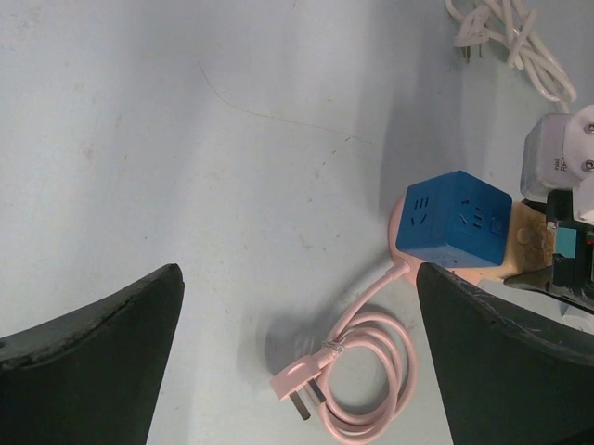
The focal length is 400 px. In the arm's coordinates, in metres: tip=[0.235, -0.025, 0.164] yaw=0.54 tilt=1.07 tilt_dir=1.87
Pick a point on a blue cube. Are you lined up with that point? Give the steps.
Blue cube: pixel (452, 235)
Where the gripper would land if lowered straight down: (216, 274)
Error right in the picture ≈ 0.149 m
Error up in the picture ≈ 0.026 m
Picture right, in the arm's axes = (cos(yaw), sin(yaw)) = (cos(0.54), sin(0.54)) = (0.858, 0.514)
Picture up, in the arm's axes = (-sin(yaw), cos(yaw)) = (-0.514, 0.858)
Move = error right × picture right + error up × picture up = 0.149 × (0.858, 0.514) + 0.026 × (-0.514, 0.858) = (0.114, 0.099) m
Goal = tip + move = (0.235, -0.025) + (0.114, 0.099) = (0.349, 0.074) m
Length of the move = √(0.114² + 0.099²) = 0.151 m
Lined up (within 0.02 m)? 0.151 ≥ 0.02, so no
